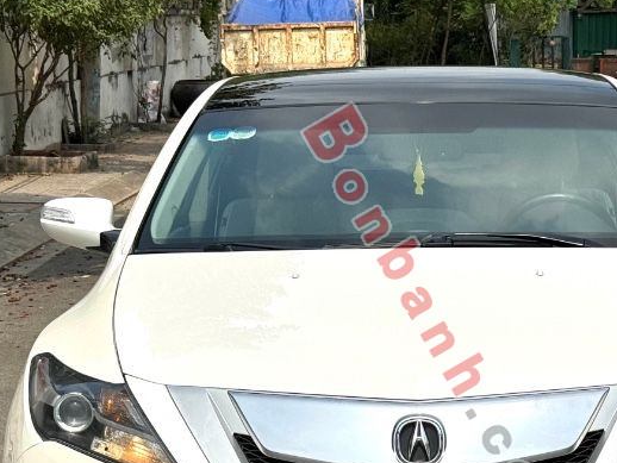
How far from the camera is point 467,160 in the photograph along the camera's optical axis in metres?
5.20

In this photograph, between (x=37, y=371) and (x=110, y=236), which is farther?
(x=110, y=236)

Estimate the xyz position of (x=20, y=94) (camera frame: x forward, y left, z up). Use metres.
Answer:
(22.70, 3.60, 1.71)

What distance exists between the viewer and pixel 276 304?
4279 millimetres

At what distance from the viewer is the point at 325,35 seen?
3259 cm

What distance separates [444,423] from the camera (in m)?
3.70

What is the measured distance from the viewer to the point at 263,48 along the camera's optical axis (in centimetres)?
3237

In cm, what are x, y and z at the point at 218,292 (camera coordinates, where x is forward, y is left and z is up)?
(443, 22, -15)

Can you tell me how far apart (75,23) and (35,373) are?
17.0 m

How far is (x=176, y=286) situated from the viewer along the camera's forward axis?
4516 millimetres

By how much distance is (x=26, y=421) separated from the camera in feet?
13.4

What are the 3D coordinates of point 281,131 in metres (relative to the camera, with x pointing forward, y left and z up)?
(5.37, 0.08, 0.30)

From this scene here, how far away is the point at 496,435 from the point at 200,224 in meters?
1.63

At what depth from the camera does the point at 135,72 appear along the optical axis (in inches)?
1252

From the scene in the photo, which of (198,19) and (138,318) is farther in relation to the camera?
(198,19)

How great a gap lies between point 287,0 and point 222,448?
30.7m

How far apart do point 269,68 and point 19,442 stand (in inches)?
1132

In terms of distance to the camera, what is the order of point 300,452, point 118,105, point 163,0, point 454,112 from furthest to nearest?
point 118,105 > point 163,0 > point 454,112 > point 300,452

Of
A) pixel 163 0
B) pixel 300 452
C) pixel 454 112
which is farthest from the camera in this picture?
pixel 163 0

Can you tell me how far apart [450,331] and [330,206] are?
112 centimetres

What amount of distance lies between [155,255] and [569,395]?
4.83 ft

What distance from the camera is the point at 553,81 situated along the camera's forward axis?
5727mm

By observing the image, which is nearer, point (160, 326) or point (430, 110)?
point (160, 326)
